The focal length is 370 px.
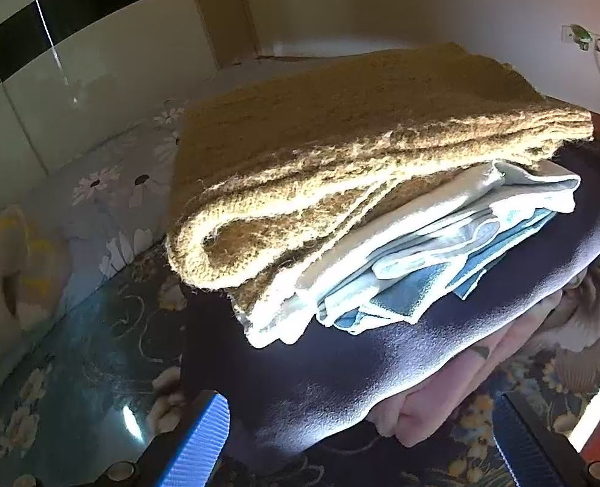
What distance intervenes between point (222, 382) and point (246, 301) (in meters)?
0.094

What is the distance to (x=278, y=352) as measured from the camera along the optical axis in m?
0.221

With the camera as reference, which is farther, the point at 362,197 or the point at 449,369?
the point at 449,369

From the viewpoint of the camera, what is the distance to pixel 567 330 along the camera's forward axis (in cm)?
28.7

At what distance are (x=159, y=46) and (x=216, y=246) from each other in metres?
1.806

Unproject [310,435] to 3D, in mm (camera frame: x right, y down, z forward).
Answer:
(4, 120, 213)

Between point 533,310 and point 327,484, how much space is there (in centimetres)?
24.1

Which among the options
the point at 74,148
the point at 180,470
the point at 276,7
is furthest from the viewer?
the point at 276,7

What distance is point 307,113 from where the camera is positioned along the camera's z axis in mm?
209

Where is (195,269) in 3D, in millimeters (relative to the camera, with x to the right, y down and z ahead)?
(-43, 10, 148)

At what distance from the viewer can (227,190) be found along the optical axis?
140mm

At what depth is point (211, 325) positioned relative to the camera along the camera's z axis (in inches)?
10.13

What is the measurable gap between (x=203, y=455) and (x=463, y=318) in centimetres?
17.6

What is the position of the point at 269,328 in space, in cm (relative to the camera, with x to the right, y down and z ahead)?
(-1.7, 4.6, 19.7)

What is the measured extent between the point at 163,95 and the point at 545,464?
6.302ft

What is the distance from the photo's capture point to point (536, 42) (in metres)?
1.204

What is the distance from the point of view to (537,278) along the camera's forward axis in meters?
0.210

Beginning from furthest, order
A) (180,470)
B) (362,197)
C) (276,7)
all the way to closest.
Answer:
(276,7)
(362,197)
(180,470)

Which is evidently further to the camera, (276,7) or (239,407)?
(276,7)

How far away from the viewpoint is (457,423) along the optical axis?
26.4 centimetres

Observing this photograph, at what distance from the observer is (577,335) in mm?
279

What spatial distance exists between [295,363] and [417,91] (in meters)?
0.183
